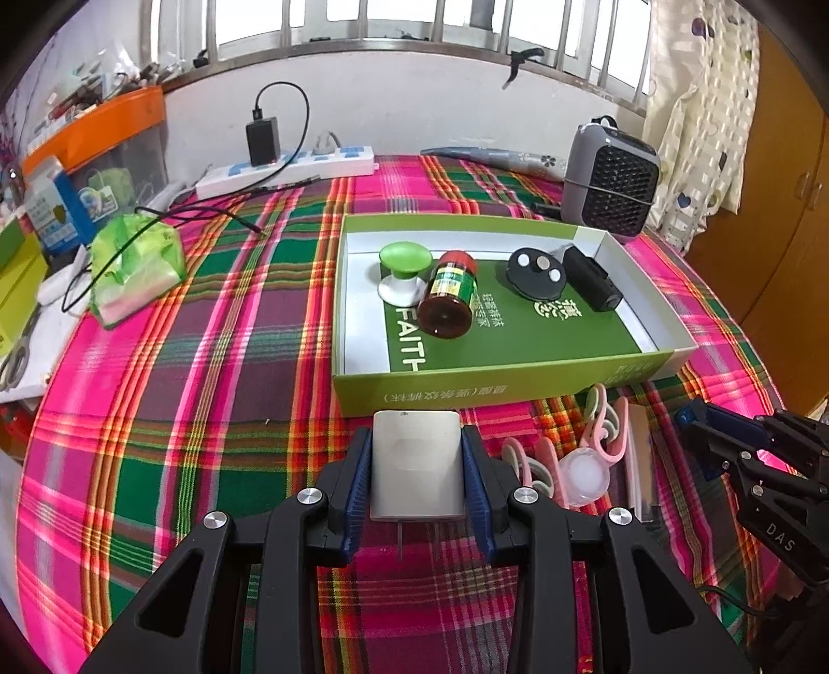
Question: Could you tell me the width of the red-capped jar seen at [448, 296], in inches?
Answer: ~1.0 inches

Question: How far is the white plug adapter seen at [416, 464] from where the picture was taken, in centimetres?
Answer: ~10.4 centimetres

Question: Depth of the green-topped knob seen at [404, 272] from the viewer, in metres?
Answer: ~0.189 metres

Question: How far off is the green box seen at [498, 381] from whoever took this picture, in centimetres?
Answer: ~14.4 centimetres

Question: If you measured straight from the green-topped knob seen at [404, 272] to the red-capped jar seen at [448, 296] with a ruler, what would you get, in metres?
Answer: ~0.036 metres

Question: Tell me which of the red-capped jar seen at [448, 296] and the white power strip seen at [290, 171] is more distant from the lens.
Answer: the white power strip

